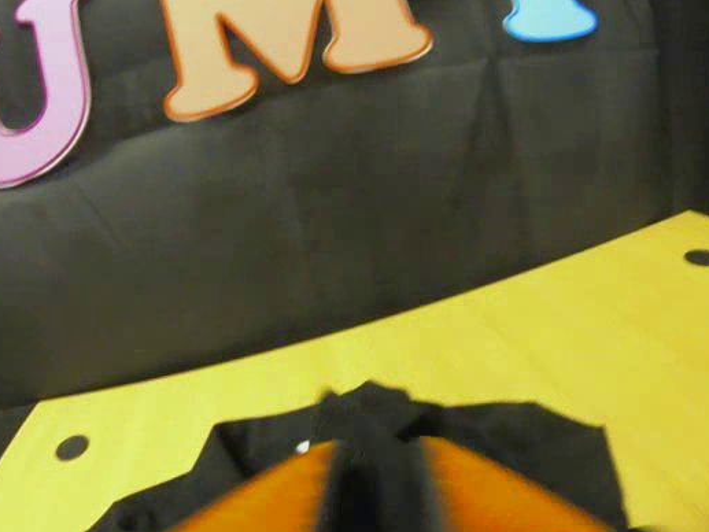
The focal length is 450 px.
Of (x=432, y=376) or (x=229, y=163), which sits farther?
(x=229, y=163)

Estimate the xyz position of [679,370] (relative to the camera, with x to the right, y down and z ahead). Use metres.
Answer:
(0.274, 0.104, 0.283)

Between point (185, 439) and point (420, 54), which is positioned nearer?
point (185, 439)

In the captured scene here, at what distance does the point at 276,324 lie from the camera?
0.54m

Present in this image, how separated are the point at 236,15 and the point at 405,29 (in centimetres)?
19.5

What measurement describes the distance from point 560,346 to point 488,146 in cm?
28.7

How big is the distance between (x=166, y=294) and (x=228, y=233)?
11.8 centimetres

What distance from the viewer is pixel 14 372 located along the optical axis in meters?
0.48

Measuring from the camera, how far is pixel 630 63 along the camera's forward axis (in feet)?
1.48

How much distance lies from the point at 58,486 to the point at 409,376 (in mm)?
407

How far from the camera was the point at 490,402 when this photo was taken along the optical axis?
1.097ft

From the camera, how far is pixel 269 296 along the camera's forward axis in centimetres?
52.4

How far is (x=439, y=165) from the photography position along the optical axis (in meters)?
0.50

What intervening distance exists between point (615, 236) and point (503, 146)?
24.7 cm

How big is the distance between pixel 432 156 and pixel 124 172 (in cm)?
36.8

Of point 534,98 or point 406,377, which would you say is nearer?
point 406,377

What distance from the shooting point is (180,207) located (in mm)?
471

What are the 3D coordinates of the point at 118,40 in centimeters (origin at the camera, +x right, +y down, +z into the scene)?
(-28.2, -29.7, 38.9)

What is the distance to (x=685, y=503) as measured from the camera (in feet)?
0.55

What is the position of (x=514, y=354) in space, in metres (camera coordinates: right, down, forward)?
(0.156, 0.099, 0.396)

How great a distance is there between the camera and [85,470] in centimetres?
34.7
